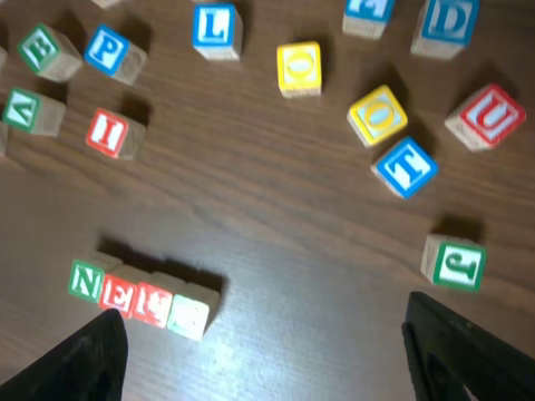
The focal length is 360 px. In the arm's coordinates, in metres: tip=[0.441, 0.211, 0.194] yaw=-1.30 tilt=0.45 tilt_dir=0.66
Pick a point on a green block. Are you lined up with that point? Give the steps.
Green block: at (87, 274)
Spot straight below the gripper: (299, 238)
Error right in the image: about -0.171 m
Error up in the image: about -0.032 m
Image right, in the arm's axes = (cos(yaw), sin(yaw)) = (cos(-1.30), sin(-1.30)) = (0.267, -0.964)
Image up, in the arm's axes = (-sin(yaw), cos(yaw)) = (0.964, 0.267)
Move = error right * image right + error up * image up = -0.171 * (0.267, -0.964) + (-0.032) * (0.964, 0.267) = (-0.077, 0.156) m
Target = tip + move = (0.441, 0.211) + (-0.077, 0.156) = (0.364, 0.367) m
Length of the move = sqrt((-0.077)^2 + 0.156^2) = 0.174 m
Lined up (within 0.02 m)? 0.174 >= 0.02, so no
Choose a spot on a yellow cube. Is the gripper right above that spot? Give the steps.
Yellow cube: at (377, 118)
Spot straight below the gripper: (299, 238)
Error right in the image: about 0.054 m
Error up in the image: about 0.087 m
Image right, in the arm's axes = (cos(yaw), sin(yaw)) = (cos(-1.30), sin(-1.30)) = (0.267, -0.964)
Image up, in the arm's axes = (-sin(yaw), cos(yaw)) = (0.964, 0.267)
Move = error right * image right + error up * image up = 0.054 * (0.267, -0.964) + 0.087 * (0.964, 0.267) = (0.098, -0.029) m
Target = tip + move = (0.441, 0.211) + (0.098, -0.029) = (0.539, 0.182) m
Length of the move = sqrt(0.098^2 + (-0.029)^2) = 0.102 m
Lined up (within 0.02 m)? 0.102 >= 0.02, so no
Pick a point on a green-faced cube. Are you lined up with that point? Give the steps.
Green-faced cube: at (50, 55)
Spot straight below the gripper: (299, 238)
Error right in the image: about -0.196 m
Error up in the image: about 0.145 m
Image right, in the arm's axes = (cos(yaw), sin(yaw)) = (cos(-1.30), sin(-1.30)) = (0.267, -0.964)
Image up, in the arm's axes = (-sin(yaw), cos(yaw)) = (0.964, 0.267)
Move = error right * image right + error up * image up = -0.196 * (0.267, -0.964) + 0.145 * (0.964, 0.267) = (0.087, 0.228) m
Target = tip + move = (0.441, 0.211) + (0.087, 0.228) = (0.528, 0.439) m
Length of the move = sqrt(0.087^2 + 0.228^2) = 0.244 m
Lined up (within 0.02 m)? 0.244 >= 0.02, so no
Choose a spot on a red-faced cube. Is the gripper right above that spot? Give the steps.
Red-faced cube: at (486, 118)
Spot straight below the gripper: (299, 238)
Error right in the image: about 0.122 m
Error up in the image: about 0.085 m
Image right, in the arm's axes = (cos(yaw), sin(yaw)) = (cos(-1.30), sin(-1.30)) = (0.267, -0.964)
Image up, in the arm's axes = (-sin(yaw), cos(yaw)) = (0.964, 0.267)
Move = error right * image right + error up * image up = 0.122 * (0.267, -0.964) + 0.085 * (0.964, 0.267) = (0.115, -0.095) m
Target = tip + move = (0.441, 0.211) + (0.115, -0.095) = (0.556, 0.116) m
Length of the move = sqrt(0.115^2 + (-0.095)^2) = 0.149 m
Lined up (within 0.02 m)? 0.149 >= 0.02, so no
